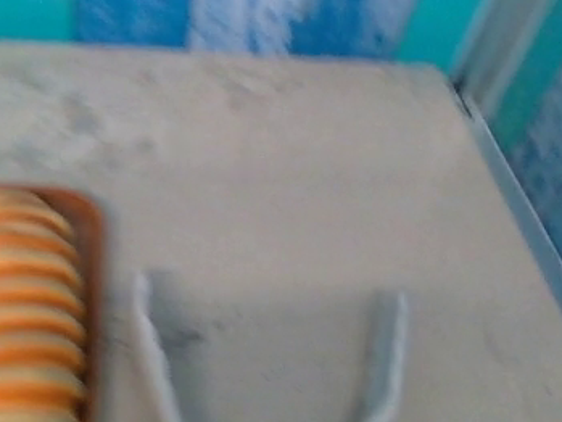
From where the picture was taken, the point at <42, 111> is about 44.4cm away.
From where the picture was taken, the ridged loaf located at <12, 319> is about 27.9cm away.
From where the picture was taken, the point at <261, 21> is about 55.1cm away.
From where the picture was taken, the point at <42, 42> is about 50.0cm away.
